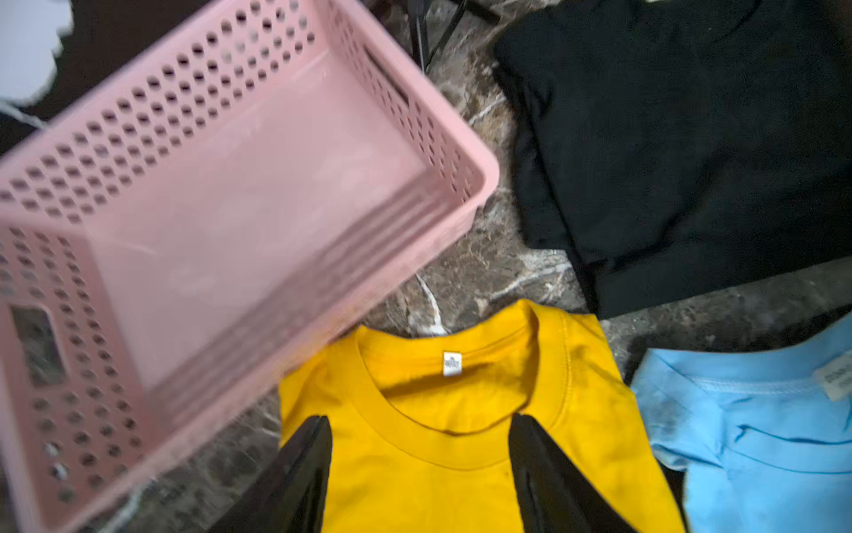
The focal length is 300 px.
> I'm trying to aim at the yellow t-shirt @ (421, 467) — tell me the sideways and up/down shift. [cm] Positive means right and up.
0.1, -12.7
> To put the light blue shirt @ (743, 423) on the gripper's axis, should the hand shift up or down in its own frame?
down
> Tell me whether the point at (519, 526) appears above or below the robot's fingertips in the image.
below
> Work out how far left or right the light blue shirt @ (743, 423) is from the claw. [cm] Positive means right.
19.9
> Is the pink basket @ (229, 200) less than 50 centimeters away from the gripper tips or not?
yes
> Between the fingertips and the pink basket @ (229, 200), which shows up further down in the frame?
the fingertips
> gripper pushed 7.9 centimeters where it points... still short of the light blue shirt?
no
